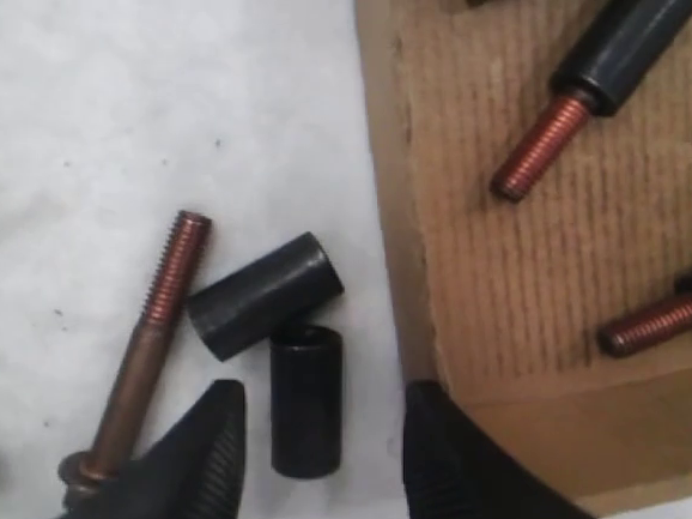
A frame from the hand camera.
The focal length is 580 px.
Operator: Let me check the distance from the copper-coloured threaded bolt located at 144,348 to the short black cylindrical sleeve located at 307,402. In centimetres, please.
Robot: ~4.0 centimetres
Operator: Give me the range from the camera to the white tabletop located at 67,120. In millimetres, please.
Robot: About 137 millimetres from the camera.
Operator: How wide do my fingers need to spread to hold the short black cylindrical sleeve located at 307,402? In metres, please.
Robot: About 0.017 metres.
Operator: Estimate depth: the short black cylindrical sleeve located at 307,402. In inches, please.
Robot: Looks like 5.6 inches.
